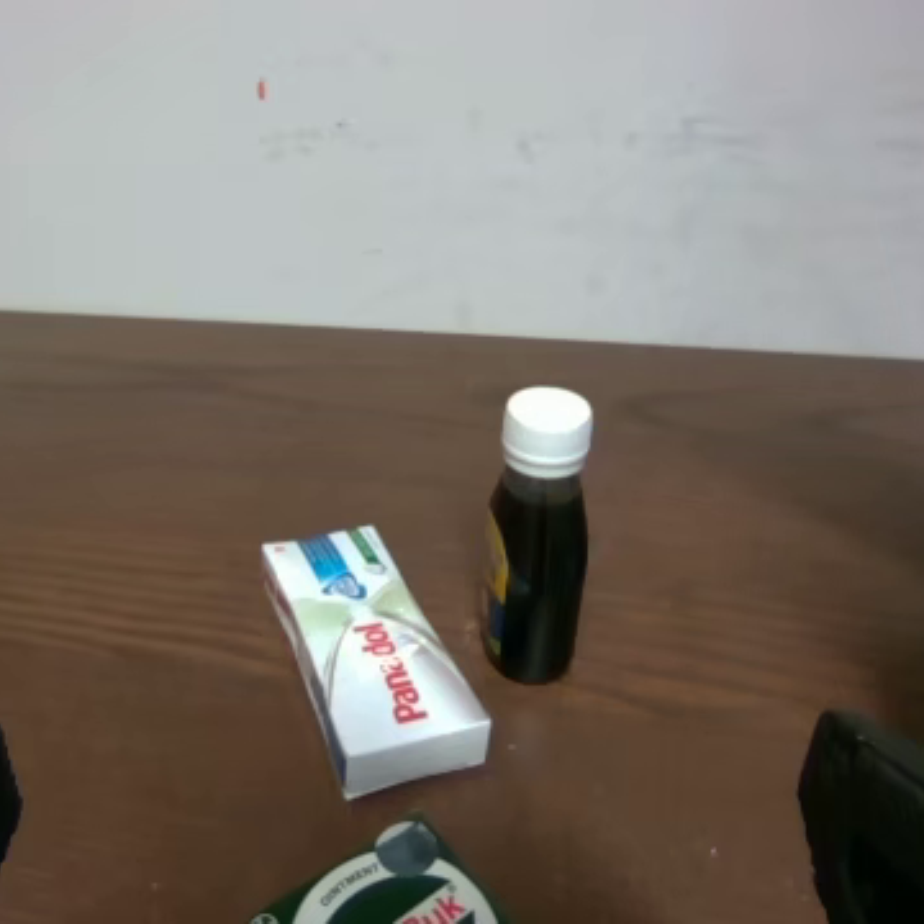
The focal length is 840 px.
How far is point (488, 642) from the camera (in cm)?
32.8
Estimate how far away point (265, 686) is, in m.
0.323
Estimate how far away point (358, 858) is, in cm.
23.4
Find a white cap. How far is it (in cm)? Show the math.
Pixel: (550, 414)
Edges: (547, 388), (547, 478)
Size in pixels = 478 - 388 = 90 px
Real size ~ 3.1 cm
Distance = focal length * real size / size in pixels = 840 * 3.1 / 90 = 28.9 cm
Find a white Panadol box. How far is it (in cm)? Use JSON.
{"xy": [396, 707], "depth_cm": 27.6}
